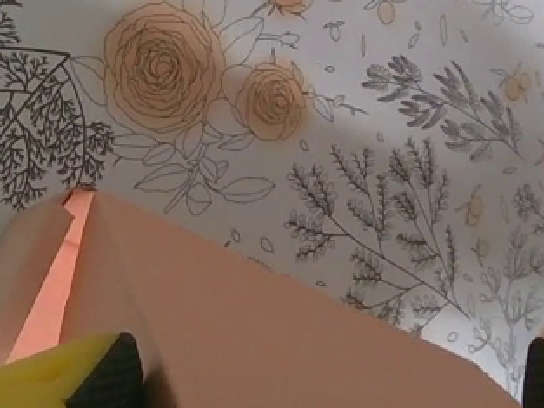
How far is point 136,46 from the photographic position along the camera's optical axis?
0.198 meters

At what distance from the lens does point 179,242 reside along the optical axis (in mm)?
190

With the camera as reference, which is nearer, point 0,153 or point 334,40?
point 0,153

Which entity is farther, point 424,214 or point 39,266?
point 424,214

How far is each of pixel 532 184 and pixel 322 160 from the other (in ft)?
0.448

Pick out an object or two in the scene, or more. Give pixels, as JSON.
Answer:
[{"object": "salmon panel", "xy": [282, 400]}]

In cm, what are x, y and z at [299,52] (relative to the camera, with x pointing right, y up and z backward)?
(1.0, 5.3, -23.3)

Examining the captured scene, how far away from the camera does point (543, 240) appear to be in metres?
0.336

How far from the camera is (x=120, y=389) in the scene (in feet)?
0.293

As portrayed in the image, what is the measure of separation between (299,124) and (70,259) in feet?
0.305

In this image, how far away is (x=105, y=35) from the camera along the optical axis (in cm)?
19.2

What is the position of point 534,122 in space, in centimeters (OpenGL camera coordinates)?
(12.9, 4.0, -32.3)

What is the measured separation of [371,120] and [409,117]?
22mm

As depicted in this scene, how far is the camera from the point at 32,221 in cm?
18.2

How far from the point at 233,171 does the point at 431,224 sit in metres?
0.102

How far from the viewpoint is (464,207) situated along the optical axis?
0.296 meters

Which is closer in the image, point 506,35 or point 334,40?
point 334,40

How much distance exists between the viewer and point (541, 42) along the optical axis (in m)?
0.322
